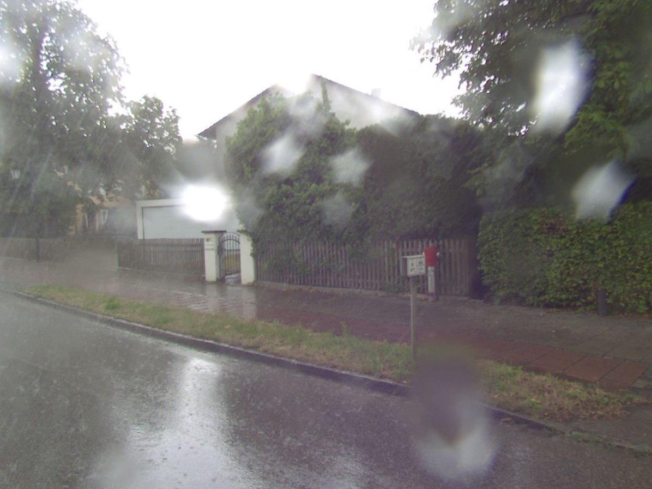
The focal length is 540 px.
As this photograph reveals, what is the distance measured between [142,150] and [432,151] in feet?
76.8

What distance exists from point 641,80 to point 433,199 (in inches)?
156

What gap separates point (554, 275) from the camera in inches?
336

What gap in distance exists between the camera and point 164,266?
1618 cm

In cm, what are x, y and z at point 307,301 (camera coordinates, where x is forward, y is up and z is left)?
(1185, -120, 41)

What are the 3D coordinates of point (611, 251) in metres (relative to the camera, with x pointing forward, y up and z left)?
(7.94, -0.10, -4.12)

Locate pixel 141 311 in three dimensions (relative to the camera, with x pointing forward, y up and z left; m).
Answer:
(10.10, -1.21, 3.44)

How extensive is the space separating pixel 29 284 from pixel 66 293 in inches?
170

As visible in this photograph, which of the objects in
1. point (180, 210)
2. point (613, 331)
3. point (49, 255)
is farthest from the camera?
point (180, 210)

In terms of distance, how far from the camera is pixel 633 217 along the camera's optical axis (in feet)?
25.5

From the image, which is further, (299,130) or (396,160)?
(299,130)

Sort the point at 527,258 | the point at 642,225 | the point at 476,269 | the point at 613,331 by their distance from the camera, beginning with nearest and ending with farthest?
1. the point at 613,331
2. the point at 642,225
3. the point at 527,258
4. the point at 476,269

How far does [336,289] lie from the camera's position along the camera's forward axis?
1159 cm

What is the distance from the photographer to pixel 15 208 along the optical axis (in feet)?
92.2

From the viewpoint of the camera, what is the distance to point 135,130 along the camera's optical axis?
28.4 m

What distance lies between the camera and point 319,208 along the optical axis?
37.8 ft

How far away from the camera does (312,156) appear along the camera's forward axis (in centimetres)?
1261

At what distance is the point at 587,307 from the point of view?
8449 millimetres

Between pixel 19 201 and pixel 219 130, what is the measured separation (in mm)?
11437

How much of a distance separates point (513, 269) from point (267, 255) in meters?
5.93

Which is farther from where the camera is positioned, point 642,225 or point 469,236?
point 469,236

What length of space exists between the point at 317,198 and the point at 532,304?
5023 mm

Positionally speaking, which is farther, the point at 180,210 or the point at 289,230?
the point at 180,210
